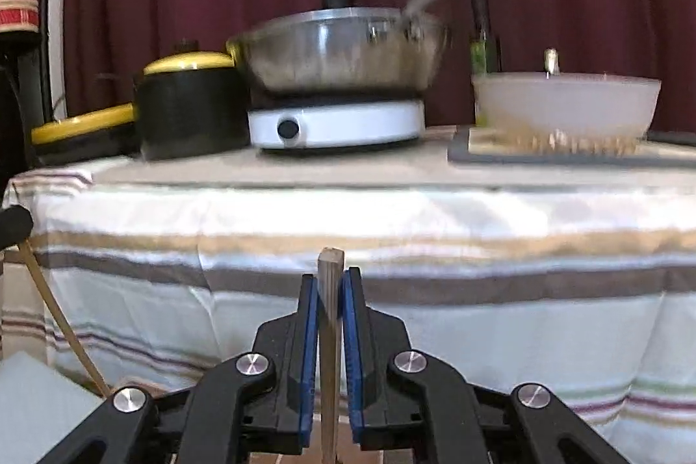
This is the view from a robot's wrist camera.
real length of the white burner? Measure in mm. My estimate is 233 mm.
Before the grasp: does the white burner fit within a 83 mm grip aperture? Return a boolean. True
